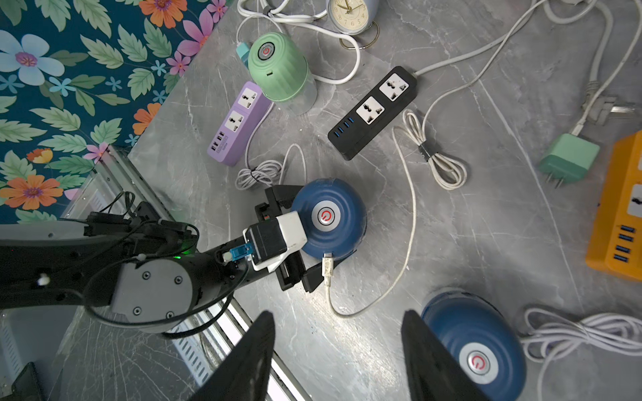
Compared with the jaws, is the green charger block at (567, 162) on the left or the right?
right
Give the horizontal offset in the image from the fingertips to the black power strip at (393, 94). (Unit: inches)
right: 3.7 in
What is the remaining forward travel for the fingers to reach the green charger block at (567, 162)? (Unit: inches)
8.0 in
How far past the fingertips, in the pointing direction, is the black power strip? (Unit: inches)
12.7 in
Vertical misalignment, gripper frame, to the black power strip: how much and which way? (Unit: inches)
up: 2.5 in
